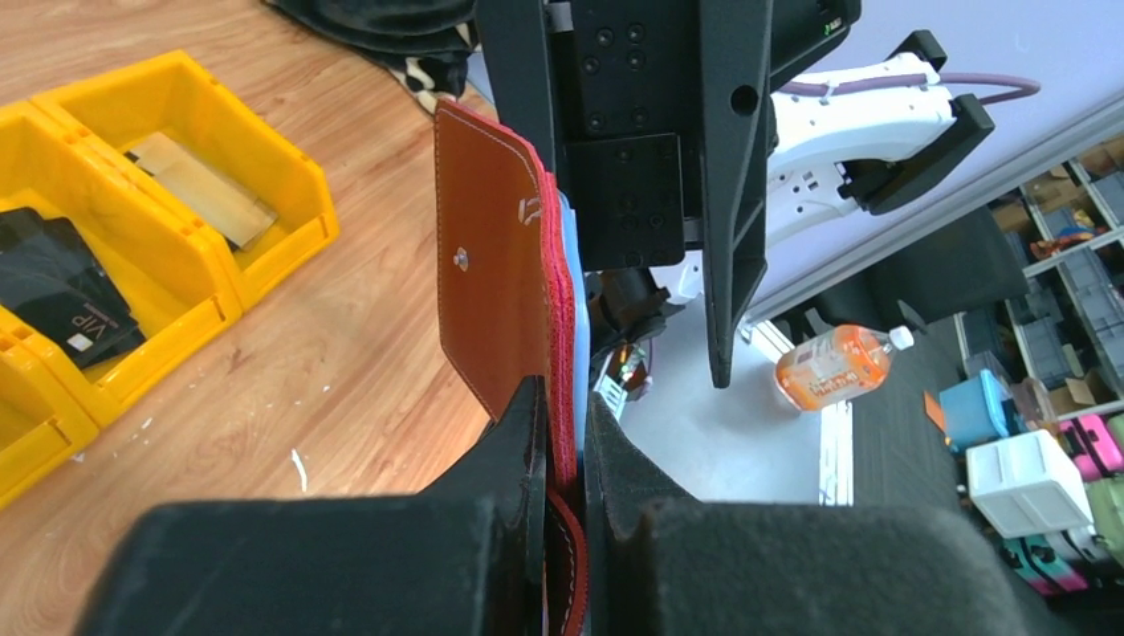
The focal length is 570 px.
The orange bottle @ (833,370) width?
About 0.107 m
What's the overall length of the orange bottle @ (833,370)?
About 0.204 m
